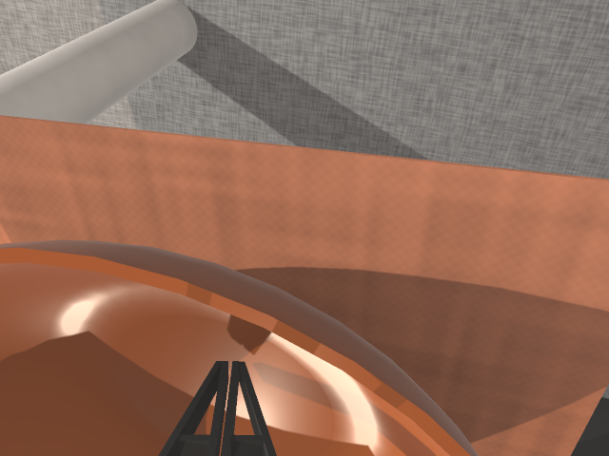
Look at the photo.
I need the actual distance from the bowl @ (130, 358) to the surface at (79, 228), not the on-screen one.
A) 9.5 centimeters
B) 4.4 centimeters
B) 4.4 centimeters

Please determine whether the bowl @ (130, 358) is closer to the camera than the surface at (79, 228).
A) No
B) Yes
A) No

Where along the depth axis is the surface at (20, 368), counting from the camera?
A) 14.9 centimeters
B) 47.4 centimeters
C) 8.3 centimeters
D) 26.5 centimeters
A) 14.9 centimeters

